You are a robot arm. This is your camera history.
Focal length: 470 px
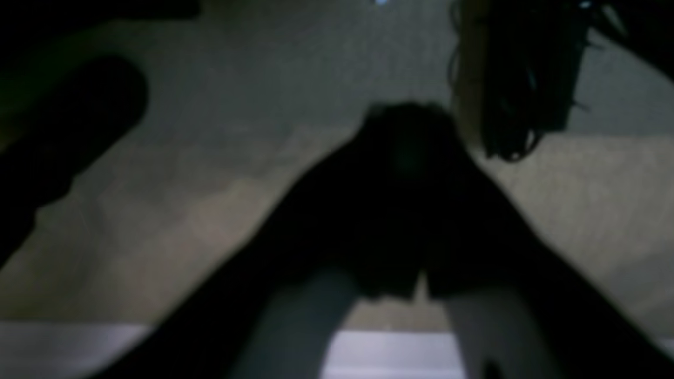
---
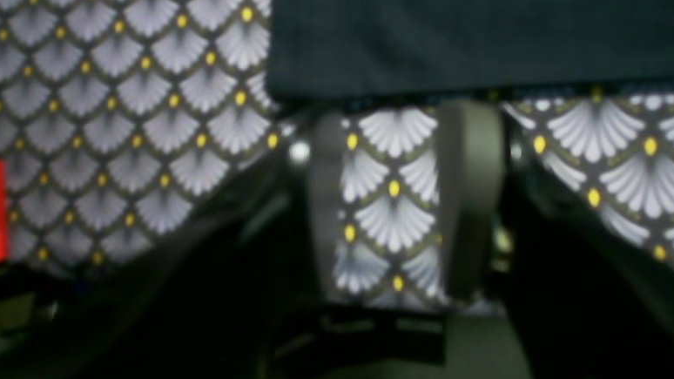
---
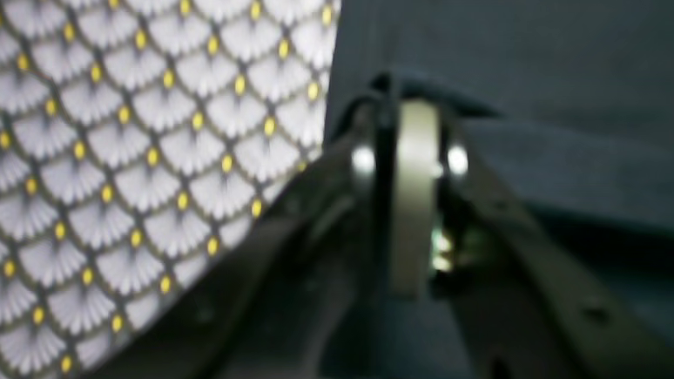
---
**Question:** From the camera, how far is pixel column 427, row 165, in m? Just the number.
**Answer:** 0.095

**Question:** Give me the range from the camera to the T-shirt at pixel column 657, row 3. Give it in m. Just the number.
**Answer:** 0.221

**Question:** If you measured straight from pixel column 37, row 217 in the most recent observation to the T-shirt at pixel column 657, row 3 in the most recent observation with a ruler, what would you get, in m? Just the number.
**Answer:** 0.339

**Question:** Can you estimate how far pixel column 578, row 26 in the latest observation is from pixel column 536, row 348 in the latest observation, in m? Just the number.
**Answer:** 0.215

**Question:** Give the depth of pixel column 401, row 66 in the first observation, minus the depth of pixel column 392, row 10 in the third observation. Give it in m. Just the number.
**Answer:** 0.427

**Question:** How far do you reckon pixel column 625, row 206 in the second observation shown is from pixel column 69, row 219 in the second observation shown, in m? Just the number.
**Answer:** 0.267

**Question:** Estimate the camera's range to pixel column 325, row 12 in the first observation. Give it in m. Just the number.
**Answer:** 0.632

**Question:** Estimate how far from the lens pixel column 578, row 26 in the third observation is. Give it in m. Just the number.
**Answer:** 0.225

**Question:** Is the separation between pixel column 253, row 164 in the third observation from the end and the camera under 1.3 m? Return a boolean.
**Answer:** true

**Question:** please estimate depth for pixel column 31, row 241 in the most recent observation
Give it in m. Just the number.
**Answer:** 0.263

